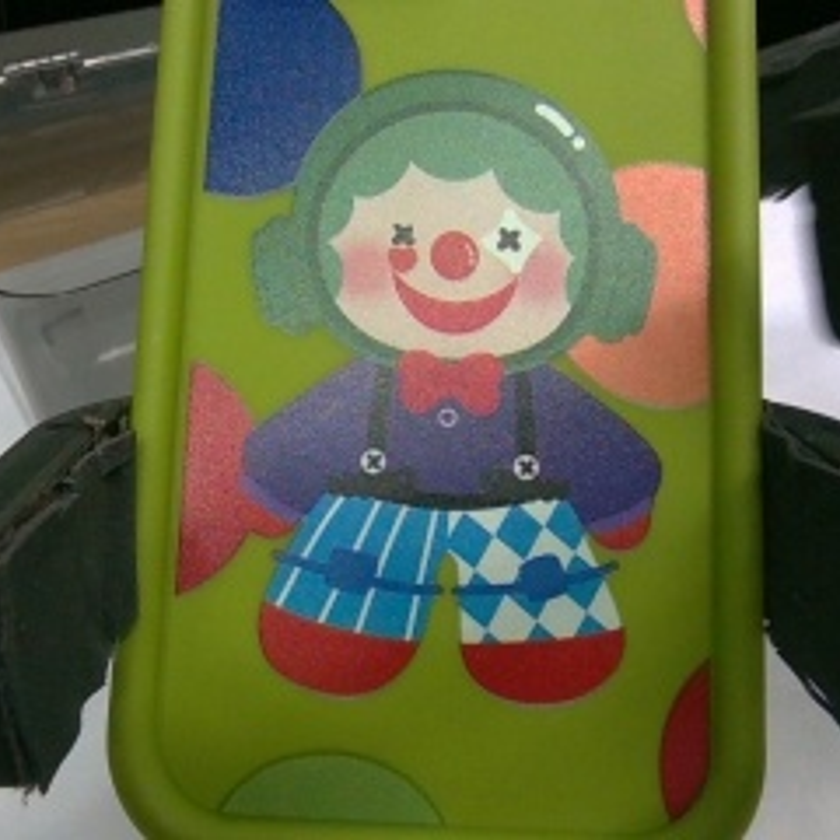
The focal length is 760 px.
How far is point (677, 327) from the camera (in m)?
0.09
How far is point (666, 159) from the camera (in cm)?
9.0
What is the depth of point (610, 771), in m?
0.09
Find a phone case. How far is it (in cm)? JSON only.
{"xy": [439, 656], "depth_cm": 8.6}
